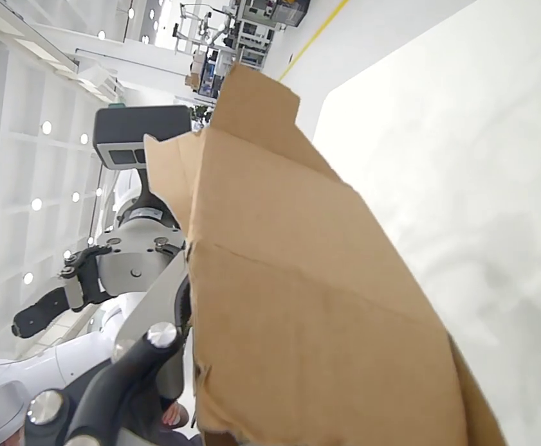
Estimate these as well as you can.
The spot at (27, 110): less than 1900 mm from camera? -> no
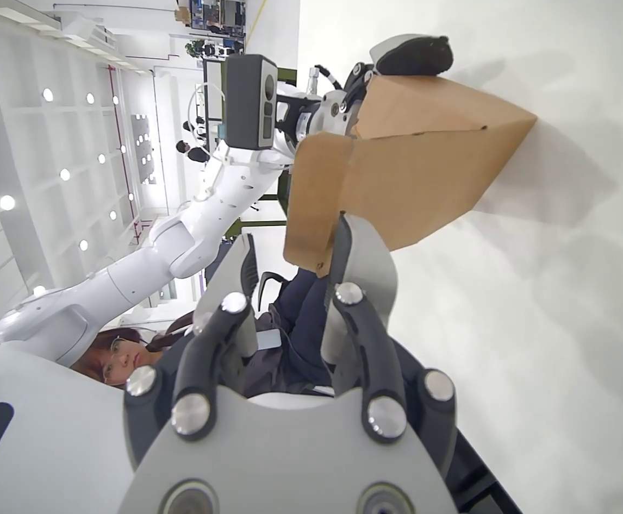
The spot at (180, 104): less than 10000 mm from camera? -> yes
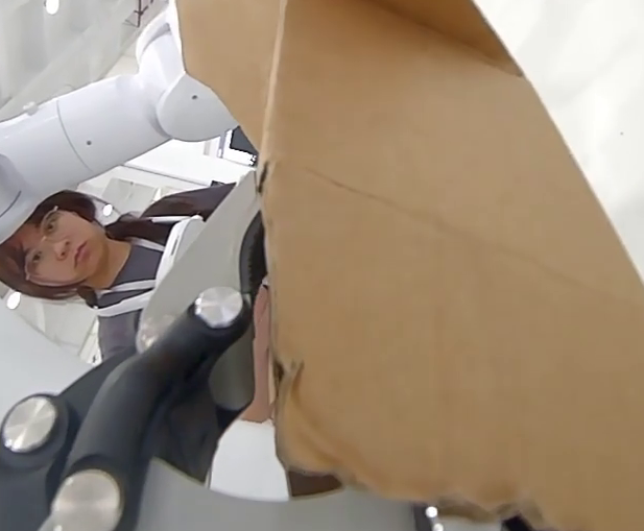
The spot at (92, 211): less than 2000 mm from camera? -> yes
